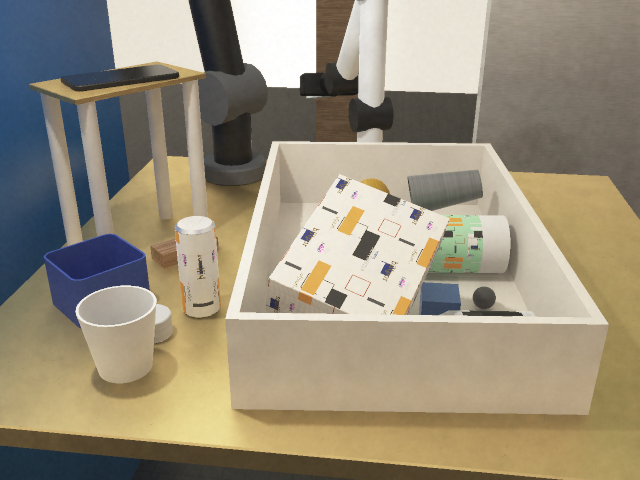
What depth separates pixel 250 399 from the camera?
757mm

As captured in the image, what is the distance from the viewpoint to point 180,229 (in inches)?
34.51

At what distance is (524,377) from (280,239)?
0.52 meters

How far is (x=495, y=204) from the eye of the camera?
1.14 m

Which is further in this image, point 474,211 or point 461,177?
point 474,211

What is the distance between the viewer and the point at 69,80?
3.193ft

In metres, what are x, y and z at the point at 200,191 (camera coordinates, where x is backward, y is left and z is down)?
(-1.126, 0.199, -0.081)

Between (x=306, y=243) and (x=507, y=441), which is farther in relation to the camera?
(x=306, y=243)

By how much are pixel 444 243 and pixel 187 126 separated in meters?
0.44

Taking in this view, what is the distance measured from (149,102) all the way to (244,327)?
22.24 inches

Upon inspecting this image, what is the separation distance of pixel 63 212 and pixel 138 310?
1.074ft

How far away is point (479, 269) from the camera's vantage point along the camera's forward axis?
101.2 cm

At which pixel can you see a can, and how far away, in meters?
(198, 266), 0.891 meters

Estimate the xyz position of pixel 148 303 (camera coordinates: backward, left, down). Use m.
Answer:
(-0.824, 0.209, 0.077)

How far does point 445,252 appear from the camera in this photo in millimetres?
993

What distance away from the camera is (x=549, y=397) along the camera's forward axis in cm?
74.8

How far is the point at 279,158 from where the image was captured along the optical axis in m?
1.25

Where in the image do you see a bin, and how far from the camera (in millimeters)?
[90, 264], 993 millimeters

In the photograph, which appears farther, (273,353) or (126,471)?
(126,471)
